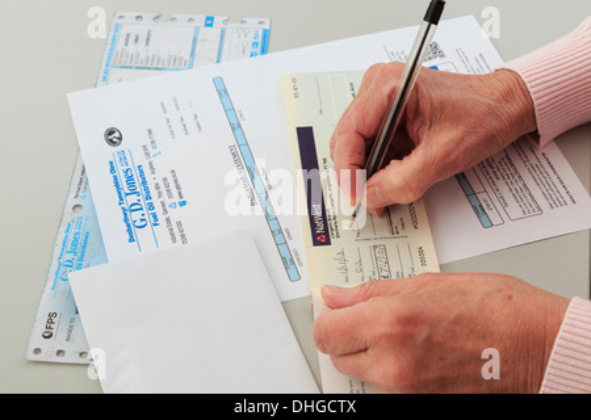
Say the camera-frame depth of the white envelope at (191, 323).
50.7 centimeters
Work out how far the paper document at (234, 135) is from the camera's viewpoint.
58.8 centimeters
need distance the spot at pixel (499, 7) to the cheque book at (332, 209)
23.7 centimeters
